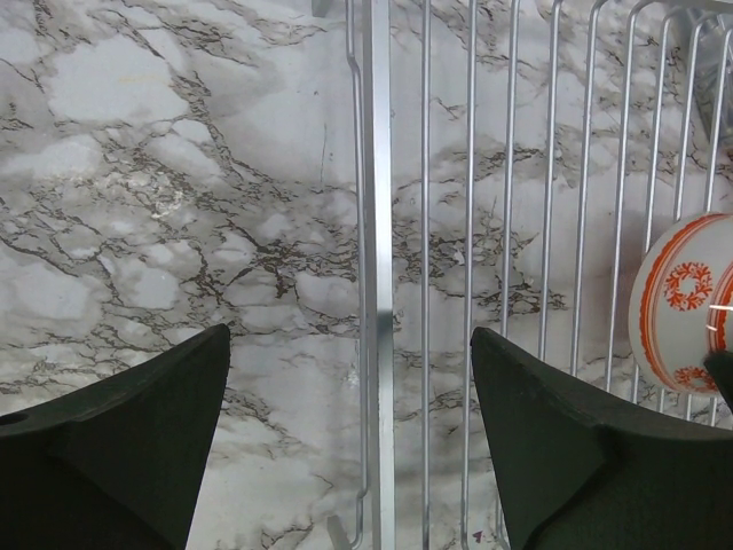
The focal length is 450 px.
Q1. which way to nudge the arm for the dish rack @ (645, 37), left or right
Tell me briefly.
A1. It's right for the dish rack.

Q2. After a 0.4 metres push forward along its pointing axis, is the end effector still shy of the dish rack?
A2. Nope.

Q3. How far does the patterned bowl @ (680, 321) sit to either side of the jaws? Roughly is fine. Tell me briefly.
A3. Just about 0.17 metres to the right.

Q4. How deep is the patterned bowl relative to the fingertips, in the gripper's pointing direction? Roughly is fine. Tell me briefly.
A4. The patterned bowl is 0.05 metres ahead.

